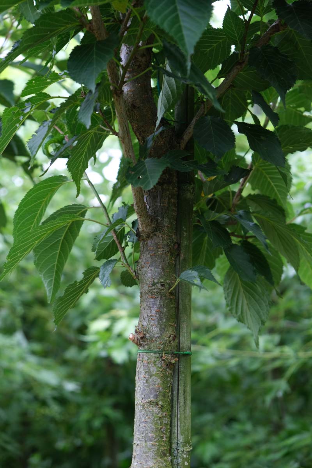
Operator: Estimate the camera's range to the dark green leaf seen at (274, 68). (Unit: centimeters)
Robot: 115 cm
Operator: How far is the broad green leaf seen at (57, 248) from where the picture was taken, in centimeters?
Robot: 135 cm
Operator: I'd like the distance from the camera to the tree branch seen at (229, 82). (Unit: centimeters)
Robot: 121 cm
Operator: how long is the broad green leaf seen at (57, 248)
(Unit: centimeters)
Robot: 18 cm
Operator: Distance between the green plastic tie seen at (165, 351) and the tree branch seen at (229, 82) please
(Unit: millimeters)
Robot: 457 mm
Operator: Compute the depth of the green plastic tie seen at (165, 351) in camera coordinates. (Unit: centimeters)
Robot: 118 cm
